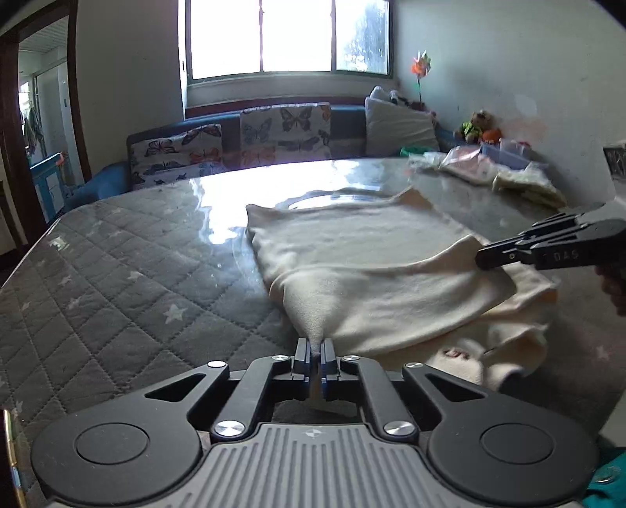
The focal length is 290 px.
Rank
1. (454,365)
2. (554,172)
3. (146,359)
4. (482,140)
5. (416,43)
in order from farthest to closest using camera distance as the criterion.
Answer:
(416,43)
(482,140)
(554,172)
(146,359)
(454,365)

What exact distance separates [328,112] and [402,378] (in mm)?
1978

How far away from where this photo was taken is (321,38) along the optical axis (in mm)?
2106

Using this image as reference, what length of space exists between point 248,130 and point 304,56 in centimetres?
132.1

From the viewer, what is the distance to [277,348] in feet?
0.710

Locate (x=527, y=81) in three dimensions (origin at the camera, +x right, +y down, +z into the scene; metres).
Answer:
(1.364, -1.236, 1.160)

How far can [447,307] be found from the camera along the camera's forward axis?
0.216 m

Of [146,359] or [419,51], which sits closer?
[146,359]

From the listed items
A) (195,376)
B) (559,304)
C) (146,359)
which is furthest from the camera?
(559,304)

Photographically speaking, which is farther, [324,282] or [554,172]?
[554,172]

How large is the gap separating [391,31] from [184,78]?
82.58 inches

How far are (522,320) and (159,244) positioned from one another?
424mm

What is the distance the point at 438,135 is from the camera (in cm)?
194.5

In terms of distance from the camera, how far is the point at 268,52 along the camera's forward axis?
6.774 feet

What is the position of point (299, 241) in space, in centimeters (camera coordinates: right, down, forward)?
(-1.8, -3.9, 34.4)

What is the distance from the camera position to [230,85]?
2.007 meters

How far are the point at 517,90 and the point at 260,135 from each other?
1751mm

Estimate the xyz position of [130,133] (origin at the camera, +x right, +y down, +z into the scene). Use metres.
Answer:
(-1.238, -0.952, 1.499)

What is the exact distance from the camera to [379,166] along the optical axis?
2.050ft

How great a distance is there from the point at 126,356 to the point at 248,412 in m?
0.198

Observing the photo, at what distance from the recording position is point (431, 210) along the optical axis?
41.8 cm

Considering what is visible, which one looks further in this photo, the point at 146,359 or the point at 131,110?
the point at 131,110

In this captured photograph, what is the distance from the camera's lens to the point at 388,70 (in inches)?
94.42
